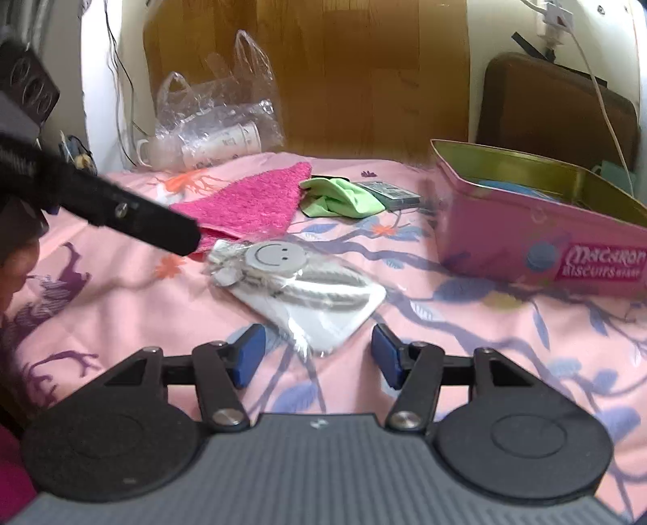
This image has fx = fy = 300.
### In terms of distance to the camera, which is greater: the tin located at <506, 238> or the point at <346, 224>?
the point at <346, 224>

### In terms of distance to the camera, which is greater: the point at <214, 33> or the point at <292, 219>?
the point at <214, 33>

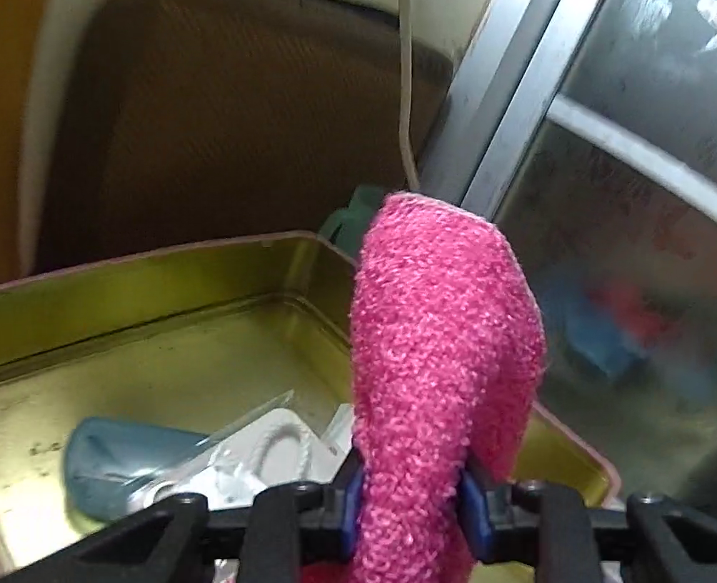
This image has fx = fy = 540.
### In terms of distance to the camera, which is greater: the pink cloth located at <443, 375> or the point at <224, 451>?
the point at <224, 451>

### In terms of distance to the camera, which is greater: the open tin located at <136, 339> or the point at <309, 157>?
the point at <309, 157>

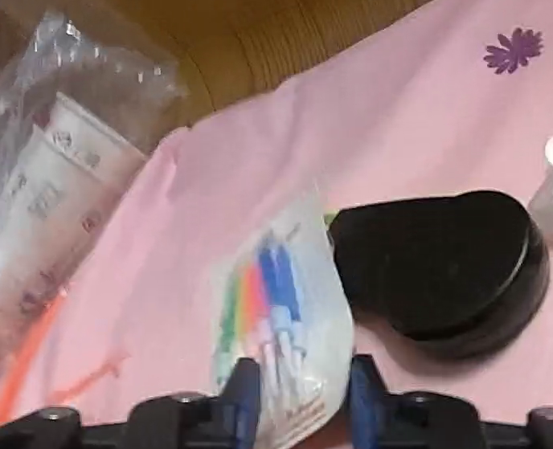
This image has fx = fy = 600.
### In terms of distance to the camera, which is greater: the black case located at <443, 270> or the point at <377, 414>?
the black case located at <443, 270>

### In terms of distance to the camera, which is greater: the point at <99, 392> or the point at <415, 159>?
the point at <99, 392>

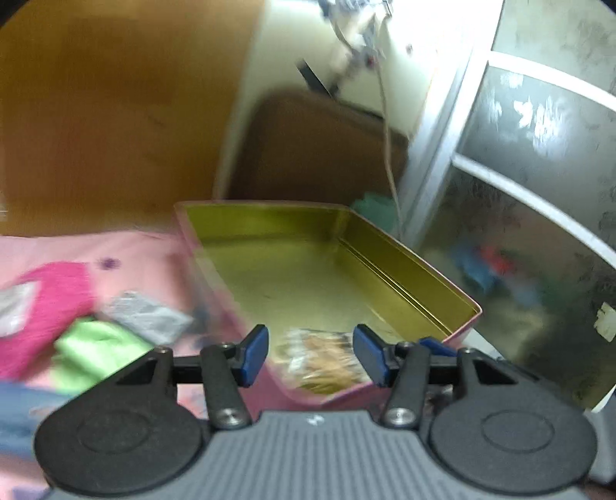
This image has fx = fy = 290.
### In terms of distance to the camera, which is greater: the grey packet located at <148, 319> or the green cloth located at <92, 348>?
the grey packet

### In terms of distance to the camera, which is greater: the point at <137, 125> or the point at <452, 366>?
the point at <137, 125>

